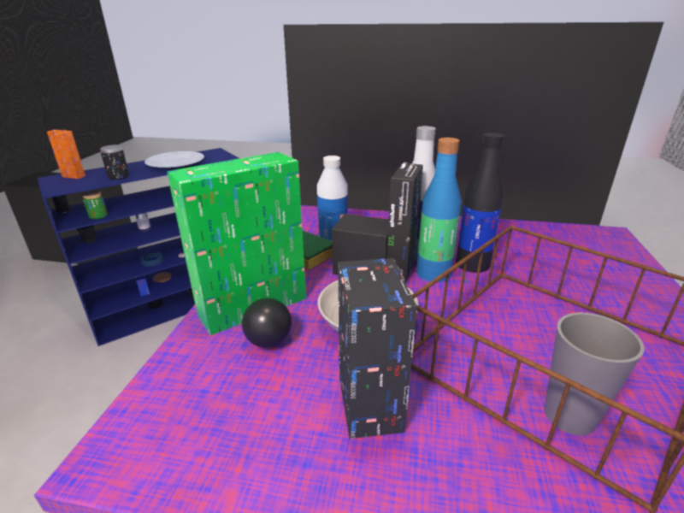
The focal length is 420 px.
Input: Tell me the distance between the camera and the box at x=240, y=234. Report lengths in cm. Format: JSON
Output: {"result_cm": 56.0}
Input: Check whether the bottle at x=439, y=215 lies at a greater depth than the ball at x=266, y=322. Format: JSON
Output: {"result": true}
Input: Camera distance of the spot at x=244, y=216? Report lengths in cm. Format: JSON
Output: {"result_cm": 55.3}
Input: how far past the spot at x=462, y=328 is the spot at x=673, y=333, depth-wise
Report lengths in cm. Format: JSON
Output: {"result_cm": 13.8}
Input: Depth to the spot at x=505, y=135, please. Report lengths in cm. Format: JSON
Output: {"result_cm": 100.1}
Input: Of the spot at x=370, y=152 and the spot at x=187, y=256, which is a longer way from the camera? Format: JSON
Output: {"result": "spot at x=370, y=152"}
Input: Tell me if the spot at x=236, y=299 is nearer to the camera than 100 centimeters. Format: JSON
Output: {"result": true}
